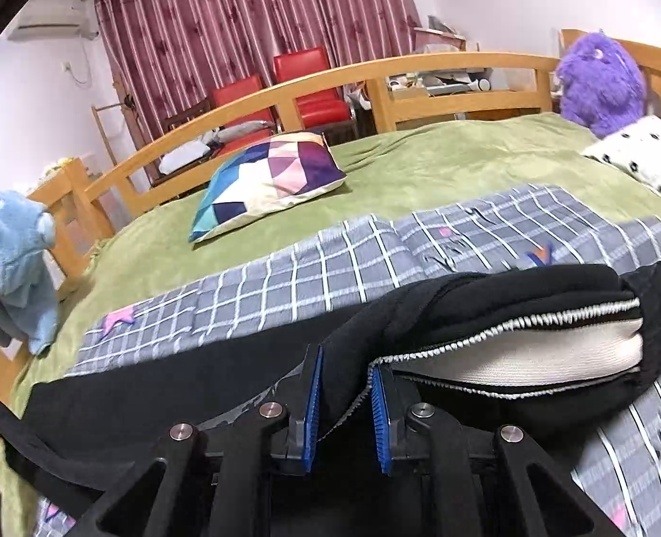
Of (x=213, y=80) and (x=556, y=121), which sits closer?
(x=556, y=121)

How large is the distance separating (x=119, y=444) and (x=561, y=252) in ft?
1.90

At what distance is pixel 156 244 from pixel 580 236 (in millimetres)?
898

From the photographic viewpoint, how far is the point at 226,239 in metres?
0.59

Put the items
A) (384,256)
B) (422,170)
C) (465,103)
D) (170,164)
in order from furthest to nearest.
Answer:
(170,164) > (465,103) > (422,170) > (384,256)

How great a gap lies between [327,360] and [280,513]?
0.15 metres

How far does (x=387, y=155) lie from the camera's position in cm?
69.0

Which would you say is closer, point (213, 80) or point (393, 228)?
point (393, 228)

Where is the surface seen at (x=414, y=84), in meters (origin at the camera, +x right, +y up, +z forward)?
(0.437, 1.006, 1.323)

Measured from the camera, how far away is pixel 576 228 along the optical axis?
0.30m

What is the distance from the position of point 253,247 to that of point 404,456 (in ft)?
1.63

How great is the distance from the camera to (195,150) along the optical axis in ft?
5.25

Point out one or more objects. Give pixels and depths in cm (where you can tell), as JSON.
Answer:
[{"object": "gray checked blanket", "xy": [332, 259], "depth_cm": 40.5}, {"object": "white spotted cushion", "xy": [656, 154]}, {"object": "wooden bed rail", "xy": [437, 66], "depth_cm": 70.0}, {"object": "purple plush", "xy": [599, 83]}, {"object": "geometric-print pillow", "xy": [270, 178], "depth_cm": 59.7}]

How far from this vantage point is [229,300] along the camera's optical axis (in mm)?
407

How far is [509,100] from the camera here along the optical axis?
763 mm

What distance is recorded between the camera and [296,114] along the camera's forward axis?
30.98 inches

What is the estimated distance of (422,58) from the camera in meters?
0.68

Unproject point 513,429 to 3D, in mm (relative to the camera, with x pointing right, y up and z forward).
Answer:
(47, -42, 57)
